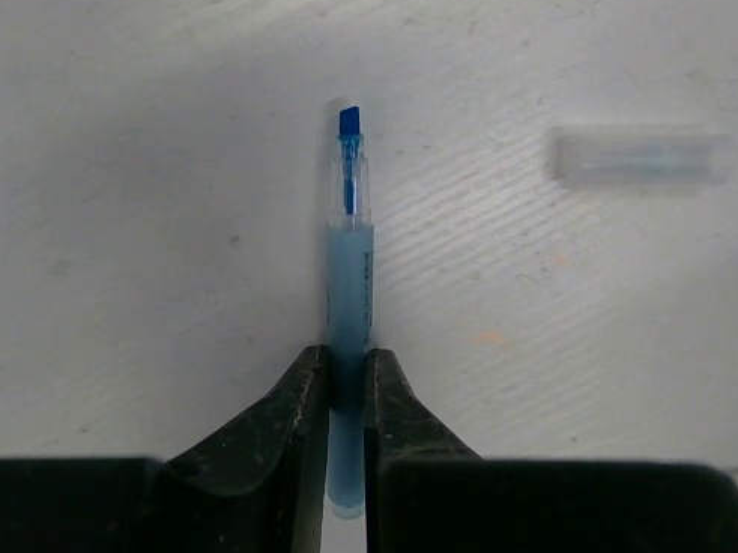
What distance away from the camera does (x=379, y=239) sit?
0.144 m

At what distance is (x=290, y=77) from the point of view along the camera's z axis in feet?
0.426

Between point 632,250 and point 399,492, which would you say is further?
point 632,250

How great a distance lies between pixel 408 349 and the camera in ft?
0.506

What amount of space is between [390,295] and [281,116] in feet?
0.164

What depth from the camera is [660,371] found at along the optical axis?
6.49 inches

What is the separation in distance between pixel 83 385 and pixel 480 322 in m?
0.102

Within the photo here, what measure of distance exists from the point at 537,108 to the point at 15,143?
116 millimetres

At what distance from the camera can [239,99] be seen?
0.427ft

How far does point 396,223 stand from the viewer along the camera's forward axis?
14.3cm

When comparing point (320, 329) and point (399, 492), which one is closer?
point (399, 492)

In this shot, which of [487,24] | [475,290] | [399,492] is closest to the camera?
[399,492]

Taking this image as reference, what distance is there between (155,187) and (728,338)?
157 millimetres

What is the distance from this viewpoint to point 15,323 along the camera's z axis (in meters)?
0.141

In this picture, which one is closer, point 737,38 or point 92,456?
point 737,38

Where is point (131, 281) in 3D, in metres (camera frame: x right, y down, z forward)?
(-0.057, 0.001, 0.141)

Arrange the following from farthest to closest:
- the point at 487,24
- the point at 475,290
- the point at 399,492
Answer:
the point at 475,290
the point at 487,24
the point at 399,492

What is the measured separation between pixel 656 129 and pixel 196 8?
0.109 m

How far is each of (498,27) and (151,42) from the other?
0.075m

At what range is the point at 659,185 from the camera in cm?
14.7

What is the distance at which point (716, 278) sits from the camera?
15.7 centimetres

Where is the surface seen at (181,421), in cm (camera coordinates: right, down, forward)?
(-4.9, 3.8, 15.4)

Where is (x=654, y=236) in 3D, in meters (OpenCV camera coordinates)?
(0.074, -0.010, 0.151)
